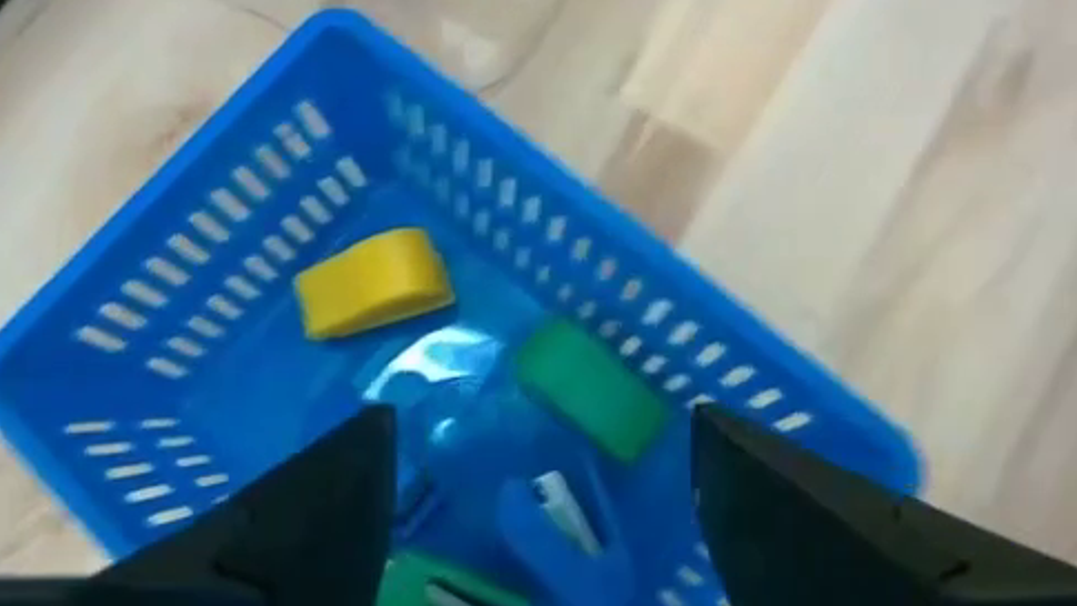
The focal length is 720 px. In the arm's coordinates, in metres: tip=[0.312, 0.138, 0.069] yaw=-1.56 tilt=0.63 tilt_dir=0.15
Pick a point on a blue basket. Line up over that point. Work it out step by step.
Blue basket: pixel (158, 387)
Going straight down, the gripper lands at: (554, 466)
Offset right in the image ≈ -0.098 m
Offset up in the image ≈ 0.019 m
Image right, in the arm's axes = (cos(yaw), sin(yaw)) = (cos(-1.56), sin(-1.56)) = (0.011, -1.000)
Image up, in the arm's axes = (-sin(yaw), cos(yaw)) = (1.000, 0.011)
Move = offset right * image right + offset up * image up = -0.098 * (0.011, -1.000) + 0.019 * (1.000, 0.011) = (0.018, 0.098) m
Target = tip + move = (0.312, 0.138) + (0.018, 0.098) = (0.330, 0.236) m
Length of the move = sqrt(0.018^2 + 0.098^2) = 0.100 m
Lined up before the move (within 0.02 m)? 0.100 >= 0.02, so no
